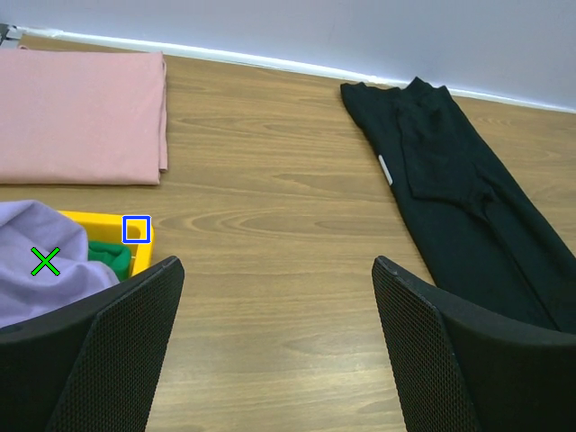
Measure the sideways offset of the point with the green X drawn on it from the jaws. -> 15.7 centimetres left
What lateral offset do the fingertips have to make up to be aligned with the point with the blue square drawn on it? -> 13.8 centimetres left
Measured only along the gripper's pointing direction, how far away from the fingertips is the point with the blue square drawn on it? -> 12.3 centimetres
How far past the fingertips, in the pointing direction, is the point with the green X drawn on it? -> 4.7 centimetres
